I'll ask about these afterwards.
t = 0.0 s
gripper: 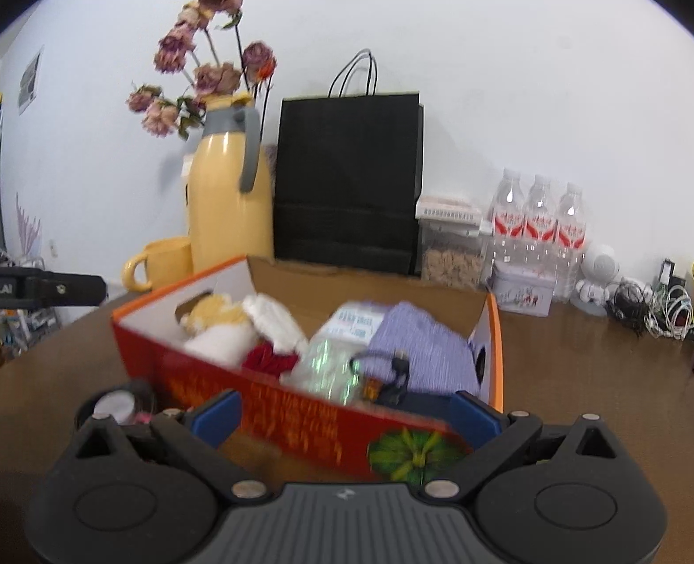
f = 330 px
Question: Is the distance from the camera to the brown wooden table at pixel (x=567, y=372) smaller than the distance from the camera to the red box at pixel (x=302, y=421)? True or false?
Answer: False

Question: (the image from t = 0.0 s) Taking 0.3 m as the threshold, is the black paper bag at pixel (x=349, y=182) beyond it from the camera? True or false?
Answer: True

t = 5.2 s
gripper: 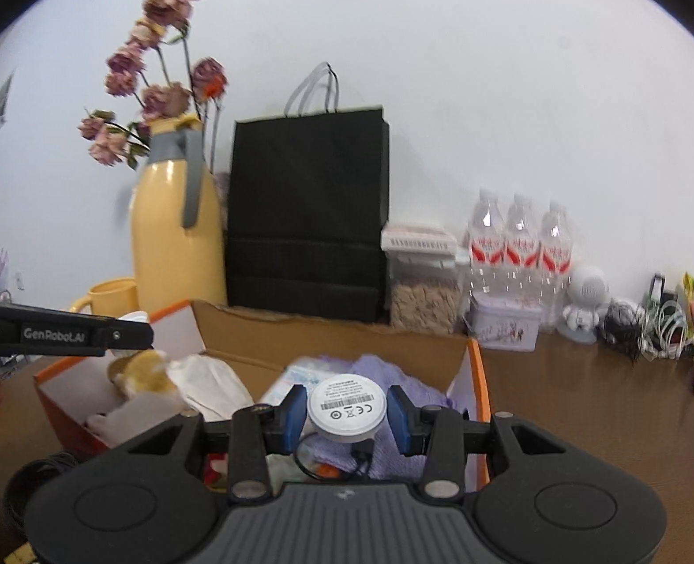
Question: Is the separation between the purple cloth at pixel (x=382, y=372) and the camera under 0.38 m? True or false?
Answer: True

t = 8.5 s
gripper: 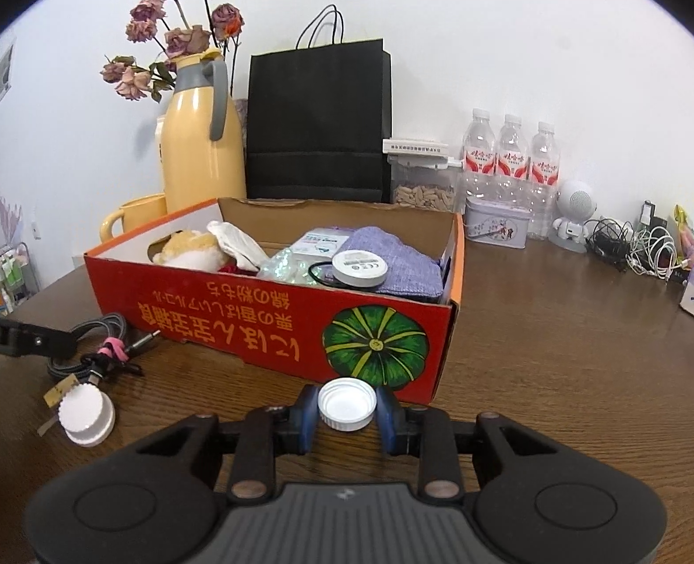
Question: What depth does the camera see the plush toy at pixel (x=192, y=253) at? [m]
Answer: 0.284

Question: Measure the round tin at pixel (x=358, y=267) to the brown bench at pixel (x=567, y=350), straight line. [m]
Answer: 0.194

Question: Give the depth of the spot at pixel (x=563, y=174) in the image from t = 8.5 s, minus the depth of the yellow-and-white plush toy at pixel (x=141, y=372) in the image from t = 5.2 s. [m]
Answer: 0.285

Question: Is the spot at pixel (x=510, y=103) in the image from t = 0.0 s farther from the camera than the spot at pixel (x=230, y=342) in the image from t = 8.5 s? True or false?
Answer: True

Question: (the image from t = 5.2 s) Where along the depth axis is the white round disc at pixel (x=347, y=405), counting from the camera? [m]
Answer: 0.132

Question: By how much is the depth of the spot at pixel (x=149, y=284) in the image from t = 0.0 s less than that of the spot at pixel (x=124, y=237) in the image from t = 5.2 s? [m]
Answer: 0.222

